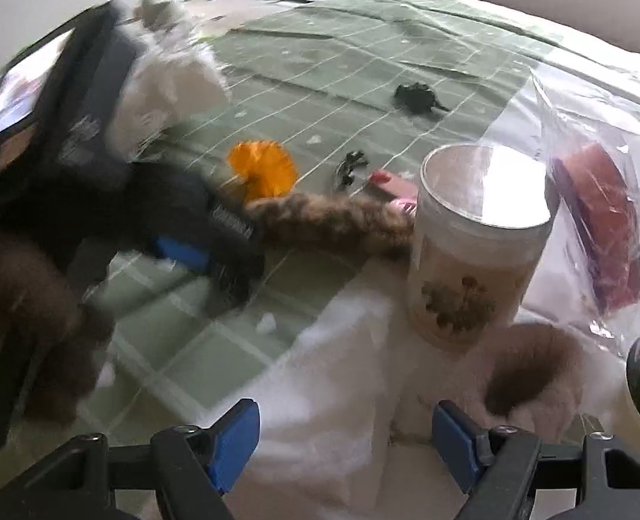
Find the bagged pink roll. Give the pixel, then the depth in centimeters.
(601,215), 17.5 cm
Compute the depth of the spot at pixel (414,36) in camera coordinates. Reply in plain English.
Around 68.0 cm.
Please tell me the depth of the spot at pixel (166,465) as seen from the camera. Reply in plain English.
The camera is 7.3 cm from the spot at pixel (166,465).
